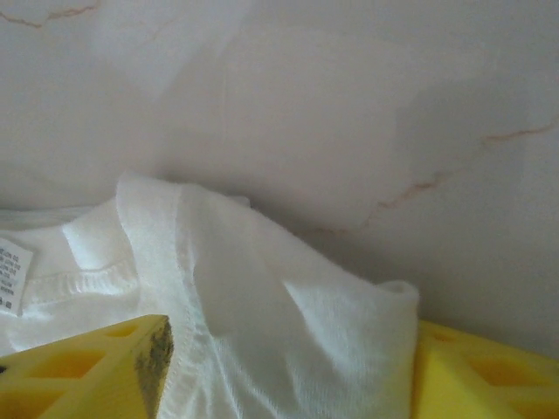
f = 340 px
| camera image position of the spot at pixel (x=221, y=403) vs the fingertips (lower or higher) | Lower |
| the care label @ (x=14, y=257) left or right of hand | Left |
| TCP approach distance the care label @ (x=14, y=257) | 3.8cm |
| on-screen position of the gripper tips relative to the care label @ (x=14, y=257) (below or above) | Below |
